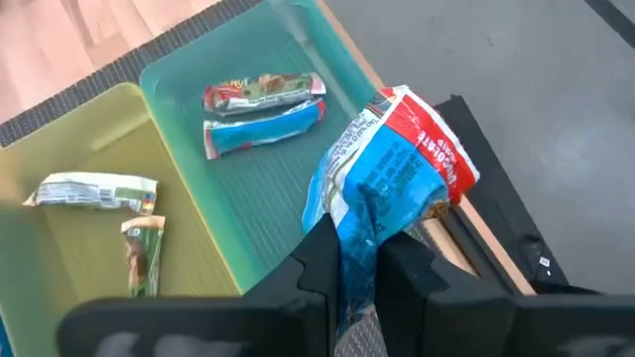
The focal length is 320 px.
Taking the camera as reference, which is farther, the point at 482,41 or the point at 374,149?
the point at 482,41

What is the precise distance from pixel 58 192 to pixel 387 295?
0.381 metres

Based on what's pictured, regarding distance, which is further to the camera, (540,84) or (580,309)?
(540,84)

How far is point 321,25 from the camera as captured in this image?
333mm

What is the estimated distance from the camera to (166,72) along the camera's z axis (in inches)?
12.82

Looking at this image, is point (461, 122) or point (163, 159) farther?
point (461, 122)

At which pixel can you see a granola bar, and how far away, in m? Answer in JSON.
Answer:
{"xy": [391, 174], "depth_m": 0.085}

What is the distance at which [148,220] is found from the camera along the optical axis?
1.075 feet

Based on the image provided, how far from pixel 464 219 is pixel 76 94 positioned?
457 millimetres

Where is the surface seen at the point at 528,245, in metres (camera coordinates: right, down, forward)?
(0.413, 0.131, 0.626)

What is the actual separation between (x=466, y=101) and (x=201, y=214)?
1.132 meters

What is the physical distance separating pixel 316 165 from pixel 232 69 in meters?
0.147

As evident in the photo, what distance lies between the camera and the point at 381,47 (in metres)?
1.222

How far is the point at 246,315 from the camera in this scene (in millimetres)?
34

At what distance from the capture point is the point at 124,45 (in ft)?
1.291

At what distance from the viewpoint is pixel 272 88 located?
13.37 inches

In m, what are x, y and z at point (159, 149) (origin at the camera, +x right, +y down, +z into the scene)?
(-0.177, -0.033, 0.361)

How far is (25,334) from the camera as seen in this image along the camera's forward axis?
0.904 ft
